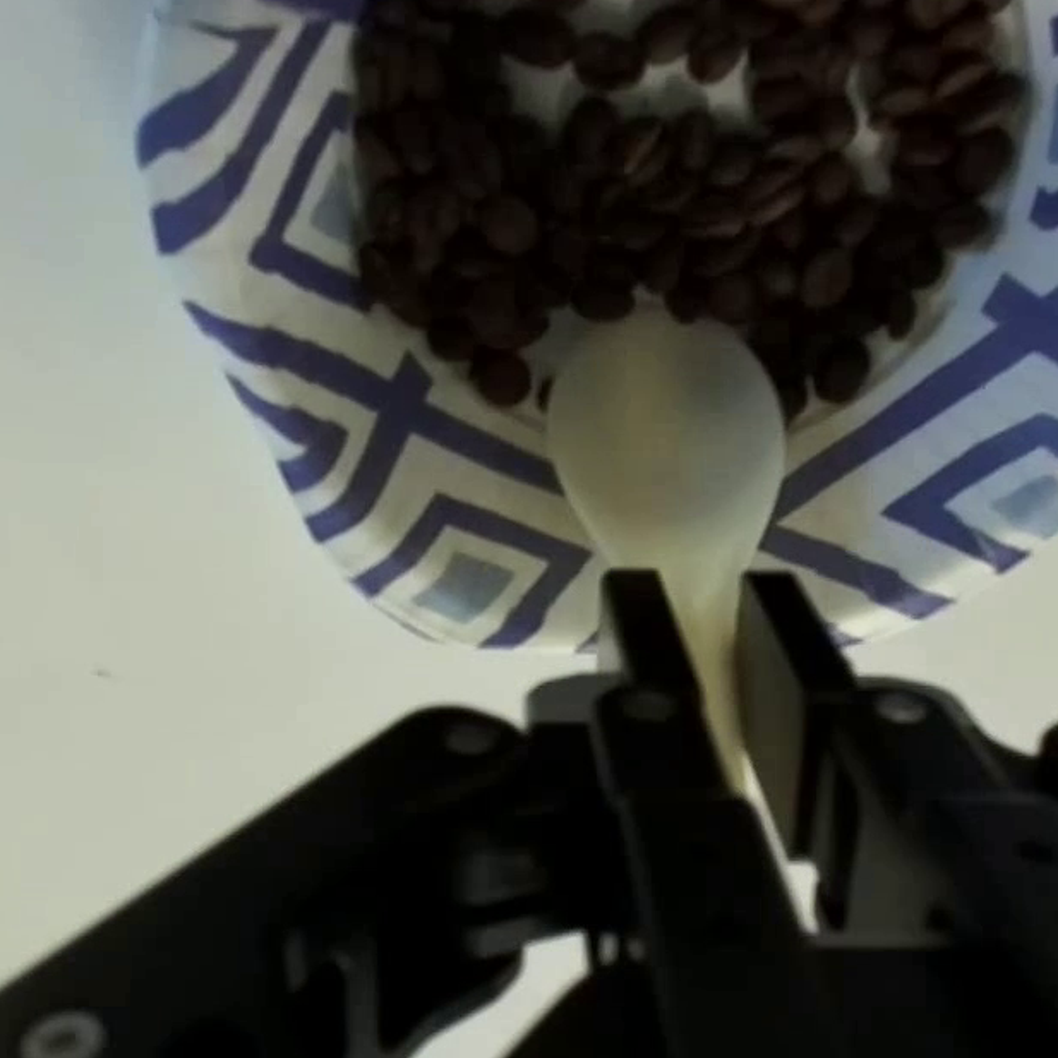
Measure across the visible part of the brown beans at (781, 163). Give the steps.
Real size ≈ 9.4 cm
Opposite edges: (354, 163), (1014, 163)
Apparent size = 1014 - 354 = 660 px
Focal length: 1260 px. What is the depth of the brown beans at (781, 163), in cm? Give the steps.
Depth = focal length * real size / apparent size = 1260 * 9.4 / 660 = 17.9 cm
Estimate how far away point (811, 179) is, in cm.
18.5
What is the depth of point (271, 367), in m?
0.168
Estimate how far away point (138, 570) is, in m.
0.220
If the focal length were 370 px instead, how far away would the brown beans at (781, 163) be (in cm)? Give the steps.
Depth = focal length * real size / apparent size = 370 * 9.4 / 660 = 5.3 cm
